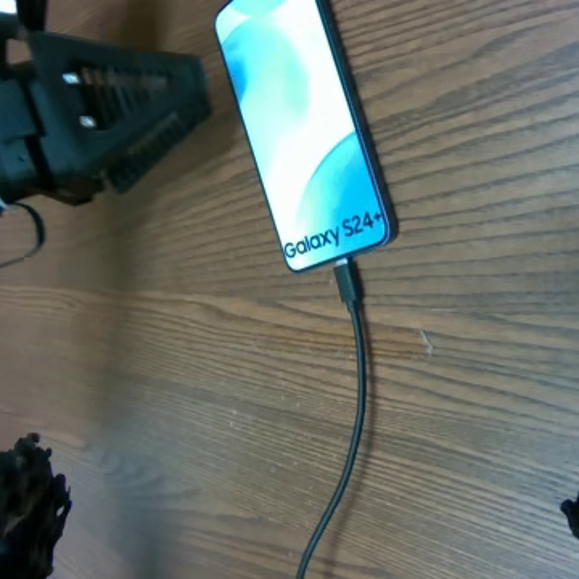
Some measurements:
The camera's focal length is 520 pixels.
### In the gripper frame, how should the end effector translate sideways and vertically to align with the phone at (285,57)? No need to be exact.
Left by 2 centimeters / up by 7 centimeters.

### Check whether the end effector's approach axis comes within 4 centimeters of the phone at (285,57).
No.

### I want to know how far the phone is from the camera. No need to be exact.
About 27 centimeters.

